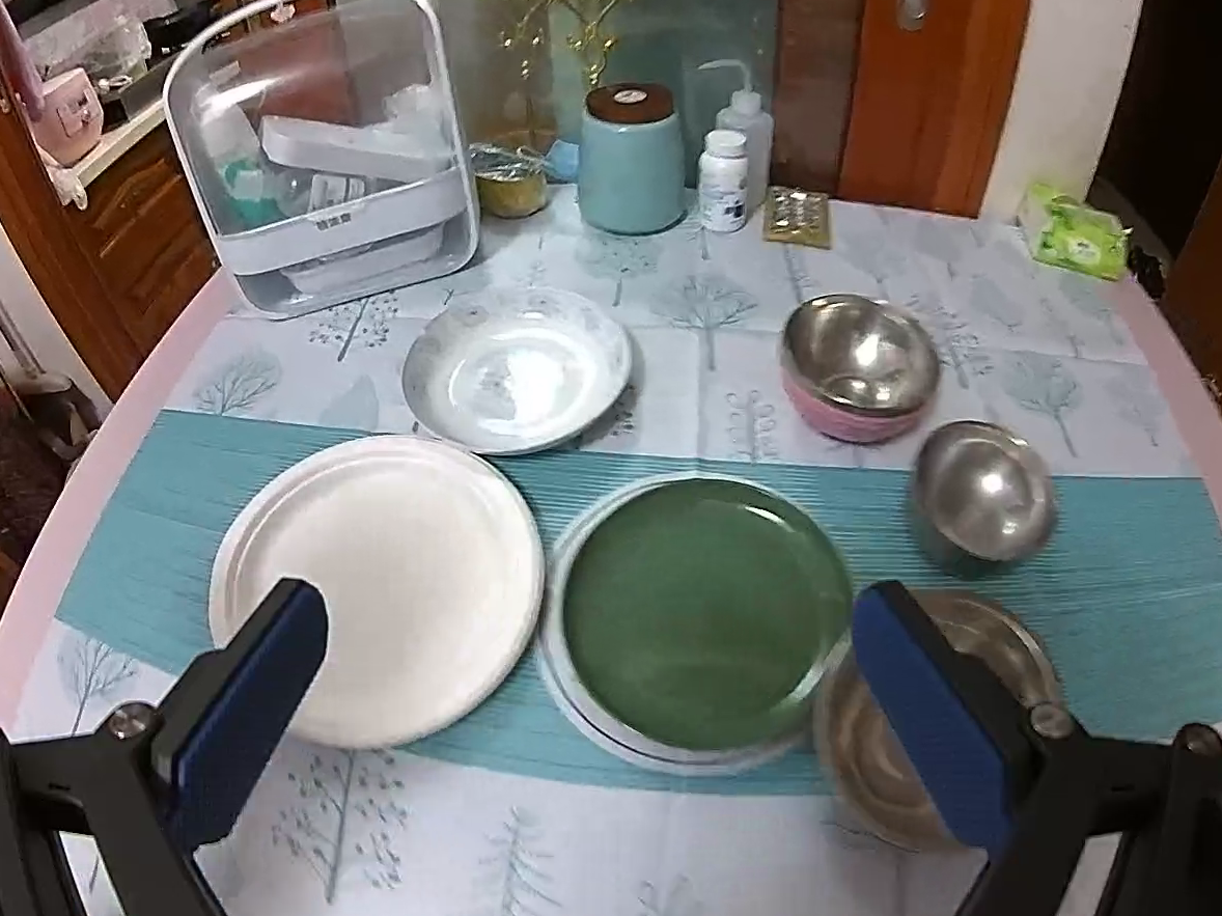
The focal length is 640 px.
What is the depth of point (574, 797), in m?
0.299
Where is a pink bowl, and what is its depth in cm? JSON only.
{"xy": [860, 366], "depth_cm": 45.4}
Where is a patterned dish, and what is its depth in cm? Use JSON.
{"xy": [521, 371], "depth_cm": 51.6}
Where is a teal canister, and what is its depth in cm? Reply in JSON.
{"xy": [632, 159], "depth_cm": 57.8}
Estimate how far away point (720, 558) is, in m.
0.386
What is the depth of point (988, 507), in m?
0.365
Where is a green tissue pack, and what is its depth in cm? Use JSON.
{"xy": [1078, 231], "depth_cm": 57.0}
